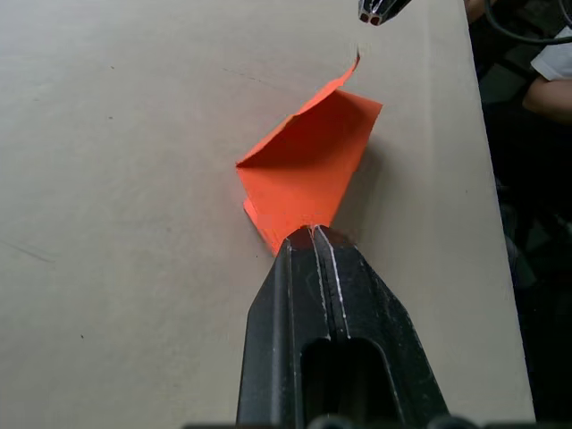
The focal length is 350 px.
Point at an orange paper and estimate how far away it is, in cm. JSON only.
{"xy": [295, 174], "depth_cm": 16.3}
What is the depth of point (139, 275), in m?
0.137
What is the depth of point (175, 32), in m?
0.234
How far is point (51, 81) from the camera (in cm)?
18.1
